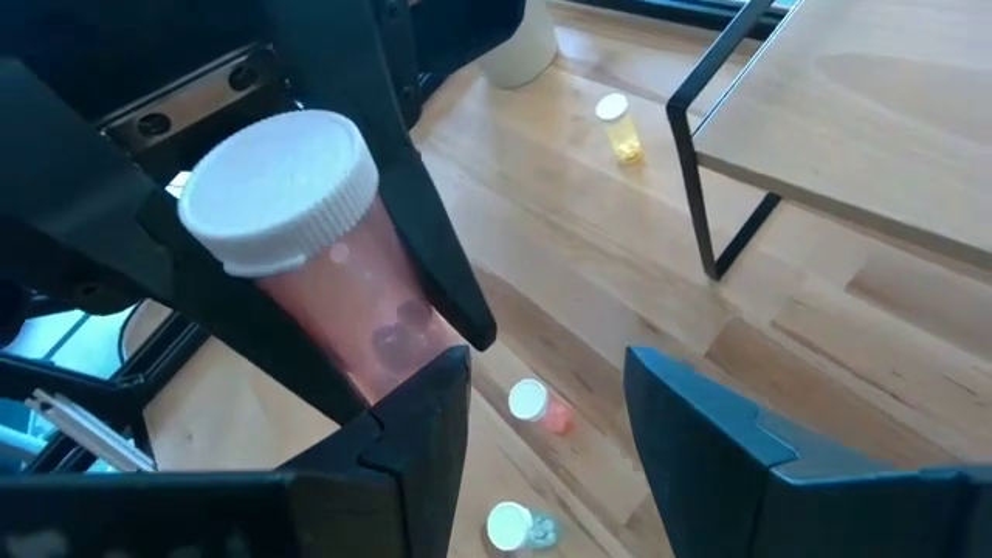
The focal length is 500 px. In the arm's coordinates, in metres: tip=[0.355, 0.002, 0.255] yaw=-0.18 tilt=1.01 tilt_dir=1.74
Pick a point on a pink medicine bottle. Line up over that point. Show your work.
Pink medicine bottle: at (284, 214)
Spot straight below the gripper: (728, 511)
Error right in the image ≈ -0.022 m
Error up in the image ≈ 0.008 m
Image right, in the arm's axes = (cos(yaw), sin(yaw)) = (cos(-0.18), sin(-0.18)) = (0.984, -0.179)
Image up, in the arm's axes = (-sin(yaw), cos(yaw)) = (0.179, 0.984)
Move = error right × image right + error up × image up = -0.022 × (0.984, -0.179) + 0.008 × (0.179, 0.984) = (-0.020, 0.012) m
New position = tip + move = (0.355, 0.002) + (-0.020, 0.012) = (0.335, 0.014) m
Length of the move = √((-0.020)² + 0.012²) = 0.023 m
Lined up to begin with (within 0.02 m)? 0.023 ≥ 0.02, so no
